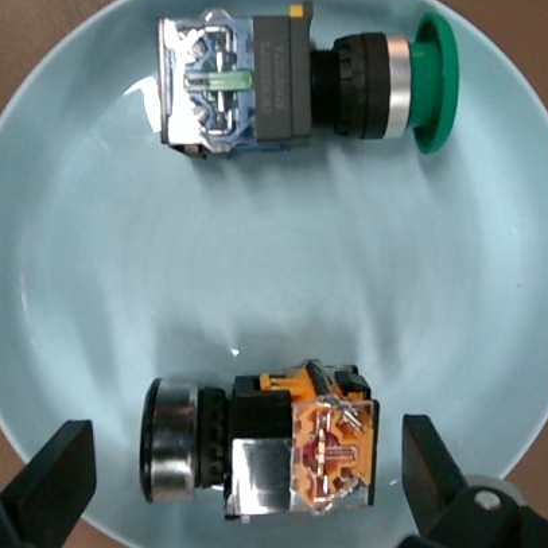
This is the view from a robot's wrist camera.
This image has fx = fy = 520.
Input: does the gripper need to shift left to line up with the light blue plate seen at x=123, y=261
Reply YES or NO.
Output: YES
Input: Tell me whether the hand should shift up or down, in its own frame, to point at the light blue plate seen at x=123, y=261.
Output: Up.
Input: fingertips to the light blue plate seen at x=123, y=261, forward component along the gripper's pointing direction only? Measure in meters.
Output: 0.007 m forward.
